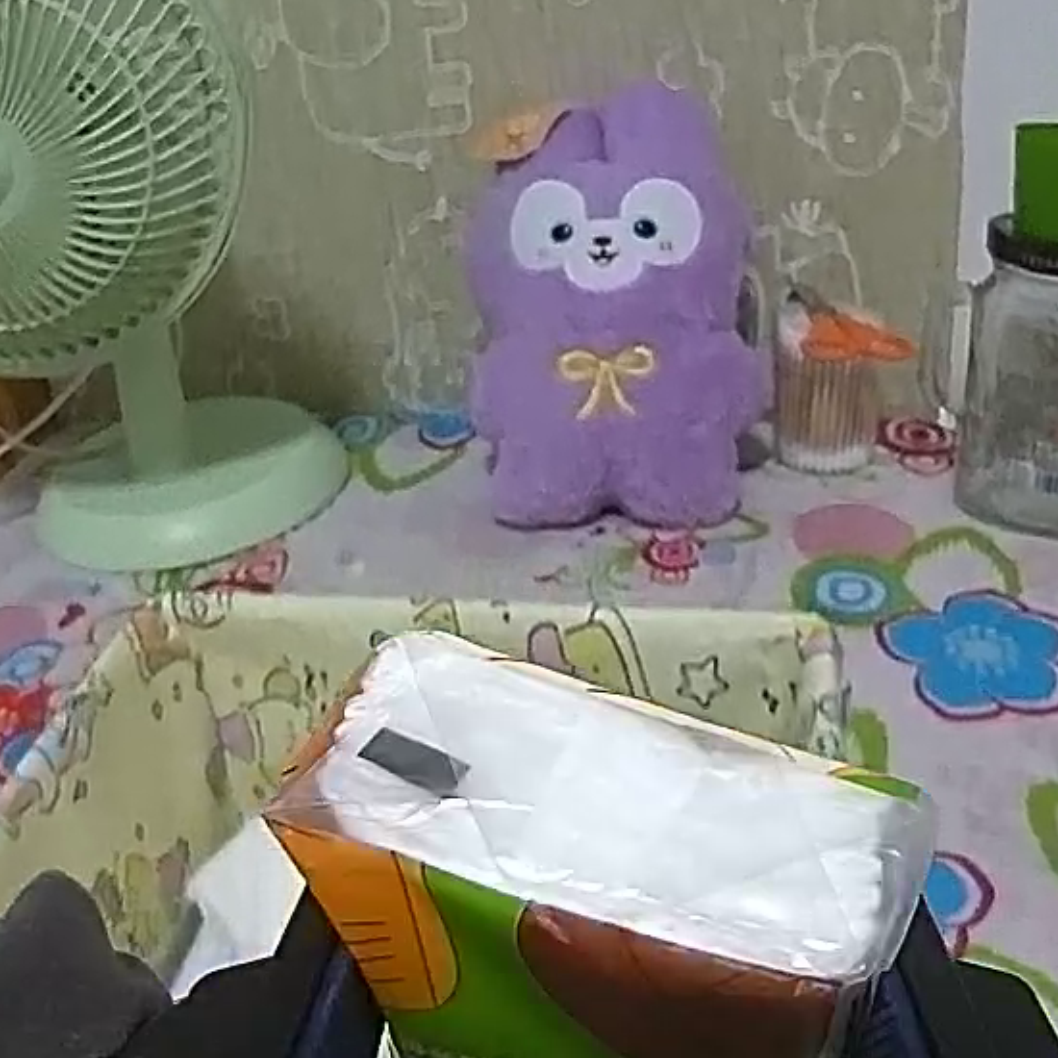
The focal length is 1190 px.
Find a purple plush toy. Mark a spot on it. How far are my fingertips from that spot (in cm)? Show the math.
Where the fingertips would meet: pixel (618, 894), depth ≈ 12.9 cm
Purple plush toy: pixel (614, 383), depth ≈ 53.5 cm
Ahead = object depth - fingertip depth = 53.5 - 12.9 = 40.6 cm
Right of the fingertips ≈ 0.2 cm
Down from the fingertips ≈ -12.0 cm
Distance = sqrt(ahead^2 + right^2 + down^2) = sqrt(40.6^2 + 0.2^2 + (-12.0)^2) = 42.3 cm
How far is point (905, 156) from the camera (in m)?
0.60
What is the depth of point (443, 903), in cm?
9.4
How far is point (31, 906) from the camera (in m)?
0.11
